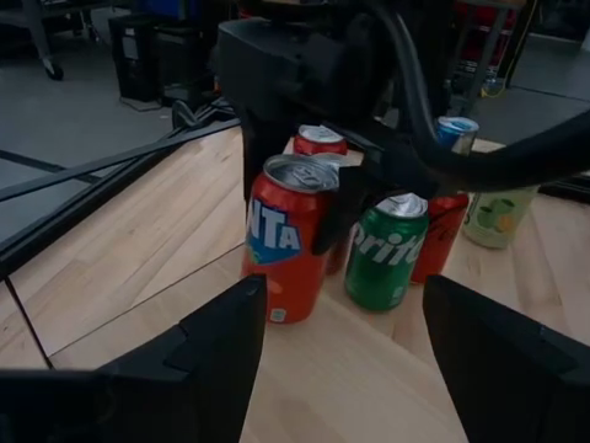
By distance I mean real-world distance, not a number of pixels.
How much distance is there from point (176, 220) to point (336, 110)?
0.362 m

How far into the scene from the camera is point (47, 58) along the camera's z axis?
346.5cm

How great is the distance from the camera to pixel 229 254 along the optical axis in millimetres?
406

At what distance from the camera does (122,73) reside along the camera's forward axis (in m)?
3.160

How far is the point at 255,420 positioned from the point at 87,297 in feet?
0.750

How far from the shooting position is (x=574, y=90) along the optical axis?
4.083 metres

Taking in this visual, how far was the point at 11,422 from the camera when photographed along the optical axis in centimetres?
3.6

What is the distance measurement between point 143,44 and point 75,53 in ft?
4.916

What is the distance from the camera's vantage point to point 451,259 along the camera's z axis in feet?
1.632

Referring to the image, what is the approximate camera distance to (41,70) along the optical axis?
3555mm

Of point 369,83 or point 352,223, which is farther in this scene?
point 352,223

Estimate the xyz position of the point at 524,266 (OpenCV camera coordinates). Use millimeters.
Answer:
(295, 58, 497)

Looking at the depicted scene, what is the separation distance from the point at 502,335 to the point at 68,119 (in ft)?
10.710

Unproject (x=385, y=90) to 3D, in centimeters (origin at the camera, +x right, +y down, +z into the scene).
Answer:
(5.3, -7.6, 23.0)

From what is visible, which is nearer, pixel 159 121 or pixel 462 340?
pixel 462 340

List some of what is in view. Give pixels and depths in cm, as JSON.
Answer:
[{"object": "orange soda can", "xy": [284, 240], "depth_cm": 27.6}]

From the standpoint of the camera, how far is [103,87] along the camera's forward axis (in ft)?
10.996

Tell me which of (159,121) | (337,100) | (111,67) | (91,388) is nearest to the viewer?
(91,388)
